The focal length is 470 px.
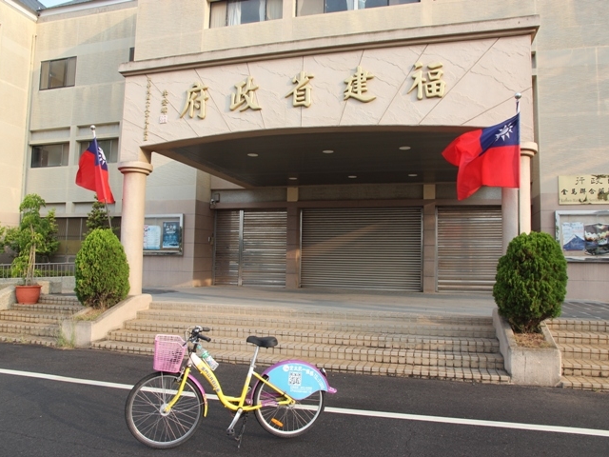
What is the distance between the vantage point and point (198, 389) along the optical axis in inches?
160

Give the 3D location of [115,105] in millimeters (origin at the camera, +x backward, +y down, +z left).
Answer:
(-17826, -4632, 7097)

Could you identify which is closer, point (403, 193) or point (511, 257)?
point (511, 257)

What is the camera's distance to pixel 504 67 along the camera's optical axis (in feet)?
25.7

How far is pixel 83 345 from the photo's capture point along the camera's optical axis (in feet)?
27.4

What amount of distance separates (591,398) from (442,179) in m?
9.37

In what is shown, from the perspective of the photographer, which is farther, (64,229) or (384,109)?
(64,229)

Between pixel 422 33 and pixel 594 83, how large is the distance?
728 cm

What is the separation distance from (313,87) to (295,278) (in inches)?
328

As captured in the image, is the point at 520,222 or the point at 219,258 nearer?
the point at 520,222

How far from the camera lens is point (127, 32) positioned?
58.8 ft

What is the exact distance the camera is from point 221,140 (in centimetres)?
961

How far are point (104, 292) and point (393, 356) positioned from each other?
5.40 metres

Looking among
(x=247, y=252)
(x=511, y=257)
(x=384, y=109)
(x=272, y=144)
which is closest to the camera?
(x=511, y=257)

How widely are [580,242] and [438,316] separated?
6.47 m

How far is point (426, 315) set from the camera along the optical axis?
840 cm

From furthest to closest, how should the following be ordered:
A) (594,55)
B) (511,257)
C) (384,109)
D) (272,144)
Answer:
(594,55), (272,144), (384,109), (511,257)

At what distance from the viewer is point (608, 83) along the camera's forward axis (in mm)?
12474

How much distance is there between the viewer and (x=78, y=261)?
8698mm

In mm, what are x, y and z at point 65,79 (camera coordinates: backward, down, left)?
(-18809, -5903, 9482)

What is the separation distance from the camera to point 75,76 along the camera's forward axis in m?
18.6

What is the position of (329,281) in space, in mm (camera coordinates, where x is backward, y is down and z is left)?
(-15808, 1765, -846)

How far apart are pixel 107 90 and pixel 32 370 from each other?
13871 millimetres
